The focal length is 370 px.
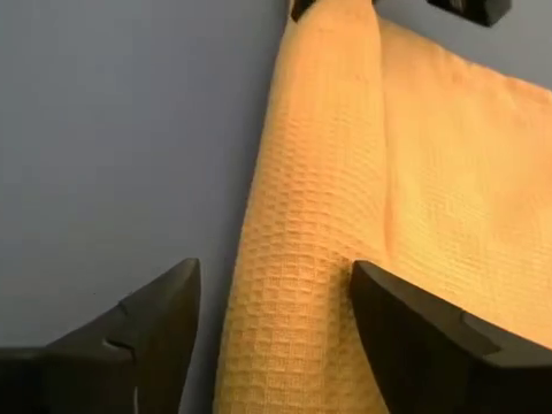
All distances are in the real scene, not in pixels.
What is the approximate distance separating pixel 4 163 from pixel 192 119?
71 millimetres

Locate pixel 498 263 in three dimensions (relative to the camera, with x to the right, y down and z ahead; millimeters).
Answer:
(102, 26, 179)

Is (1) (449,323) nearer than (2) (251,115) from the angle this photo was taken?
Yes

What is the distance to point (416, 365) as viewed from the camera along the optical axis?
0.075m

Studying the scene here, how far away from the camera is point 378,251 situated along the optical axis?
5.14 inches

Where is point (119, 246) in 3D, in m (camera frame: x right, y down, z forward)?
(-0.051, 0.013, 0.117)

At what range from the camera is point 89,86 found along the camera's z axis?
0.139m

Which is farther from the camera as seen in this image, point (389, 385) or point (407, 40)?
point (407, 40)

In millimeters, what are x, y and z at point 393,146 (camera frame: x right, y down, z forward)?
(57, -29, 186)

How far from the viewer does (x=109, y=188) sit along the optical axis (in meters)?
0.124

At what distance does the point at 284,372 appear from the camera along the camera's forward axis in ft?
0.320

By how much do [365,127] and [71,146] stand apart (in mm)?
110

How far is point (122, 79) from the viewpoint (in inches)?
5.80

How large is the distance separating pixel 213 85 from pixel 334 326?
0.383 ft

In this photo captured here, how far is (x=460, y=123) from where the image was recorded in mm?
220

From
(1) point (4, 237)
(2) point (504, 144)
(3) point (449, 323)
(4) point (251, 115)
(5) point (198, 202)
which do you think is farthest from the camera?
(2) point (504, 144)

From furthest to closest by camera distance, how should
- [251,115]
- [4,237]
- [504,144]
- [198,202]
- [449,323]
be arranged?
[504,144]
[251,115]
[198,202]
[4,237]
[449,323]

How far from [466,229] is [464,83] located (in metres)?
0.109

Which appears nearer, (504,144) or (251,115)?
(251,115)

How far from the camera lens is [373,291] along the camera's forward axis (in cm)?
9.2

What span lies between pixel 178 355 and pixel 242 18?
18.0 centimetres

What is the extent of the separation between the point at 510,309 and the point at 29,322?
0.184 meters

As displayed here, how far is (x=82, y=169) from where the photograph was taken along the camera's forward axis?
12.3cm
